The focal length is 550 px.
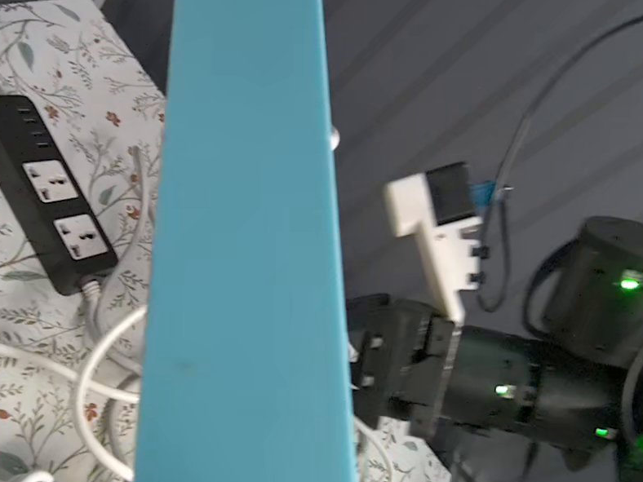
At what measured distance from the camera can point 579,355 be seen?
33.0 cm

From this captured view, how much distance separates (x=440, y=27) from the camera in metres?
0.584

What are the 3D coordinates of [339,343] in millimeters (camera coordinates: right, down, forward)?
(2, 14, 81)

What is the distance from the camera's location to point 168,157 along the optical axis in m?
0.095

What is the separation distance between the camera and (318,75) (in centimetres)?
11.0

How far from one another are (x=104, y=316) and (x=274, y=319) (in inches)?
15.47

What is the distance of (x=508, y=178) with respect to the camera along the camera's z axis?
23.95 inches

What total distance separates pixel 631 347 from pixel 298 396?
0.967ft

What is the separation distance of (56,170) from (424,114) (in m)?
0.370

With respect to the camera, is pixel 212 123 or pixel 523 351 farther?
pixel 523 351

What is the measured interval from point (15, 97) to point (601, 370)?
18.15 inches

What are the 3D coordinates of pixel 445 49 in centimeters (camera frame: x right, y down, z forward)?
(11.4, -16.8, 58.9)

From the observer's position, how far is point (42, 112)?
49.5cm

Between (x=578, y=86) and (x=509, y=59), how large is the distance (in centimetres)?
6.4

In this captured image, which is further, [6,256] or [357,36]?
[357,36]

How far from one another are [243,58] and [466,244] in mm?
248

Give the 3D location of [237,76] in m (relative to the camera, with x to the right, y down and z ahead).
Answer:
(-0.016, -0.028, 0.107)

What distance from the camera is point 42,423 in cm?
34.8

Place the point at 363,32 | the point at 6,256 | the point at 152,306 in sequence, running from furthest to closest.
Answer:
the point at 363,32, the point at 6,256, the point at 152,306

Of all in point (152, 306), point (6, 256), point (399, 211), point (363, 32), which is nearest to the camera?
point (152, 306)

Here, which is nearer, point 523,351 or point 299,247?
point 299,247

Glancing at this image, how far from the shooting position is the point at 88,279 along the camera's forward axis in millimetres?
412

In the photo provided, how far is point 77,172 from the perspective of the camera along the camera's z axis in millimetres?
490
